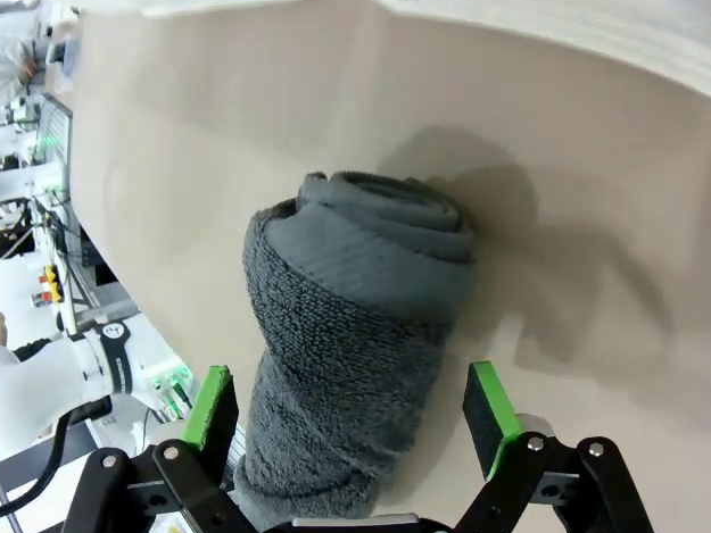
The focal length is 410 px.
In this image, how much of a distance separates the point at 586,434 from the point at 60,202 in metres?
1.737

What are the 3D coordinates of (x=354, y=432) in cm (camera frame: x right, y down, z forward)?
(0.0, 6.2, 14.5)

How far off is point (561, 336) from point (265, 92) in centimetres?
20.5

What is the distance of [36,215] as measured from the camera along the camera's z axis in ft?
5.650

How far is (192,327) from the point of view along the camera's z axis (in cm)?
33.8

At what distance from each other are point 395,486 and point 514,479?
0.156 metres

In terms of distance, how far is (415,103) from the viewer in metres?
0.168

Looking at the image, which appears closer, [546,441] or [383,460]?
[546,441]

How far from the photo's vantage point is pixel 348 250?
4.91 inches

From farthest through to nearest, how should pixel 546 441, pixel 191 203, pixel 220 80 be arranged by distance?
pixel 191 203 > pixel 220 80 > pixel 546 441

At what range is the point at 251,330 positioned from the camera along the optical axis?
276mm

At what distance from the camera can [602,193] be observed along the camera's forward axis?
12.7 cm

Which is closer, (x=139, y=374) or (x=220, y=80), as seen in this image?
(x=220, y=80)

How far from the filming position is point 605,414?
13.5cm

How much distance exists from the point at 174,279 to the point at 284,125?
7.73 inches

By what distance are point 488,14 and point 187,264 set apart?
0.937ft

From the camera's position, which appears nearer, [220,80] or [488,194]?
[488,194]

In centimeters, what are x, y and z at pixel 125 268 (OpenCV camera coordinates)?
(-27.0, 0.2, 43.5)

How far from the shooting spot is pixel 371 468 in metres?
0.157

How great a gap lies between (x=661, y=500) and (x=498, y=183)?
0.505 feet

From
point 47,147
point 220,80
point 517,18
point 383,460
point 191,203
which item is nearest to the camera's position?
point 517,18

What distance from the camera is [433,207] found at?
5.57 inches

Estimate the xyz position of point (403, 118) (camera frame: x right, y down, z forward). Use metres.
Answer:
(0.021, -0.065, 0.174)
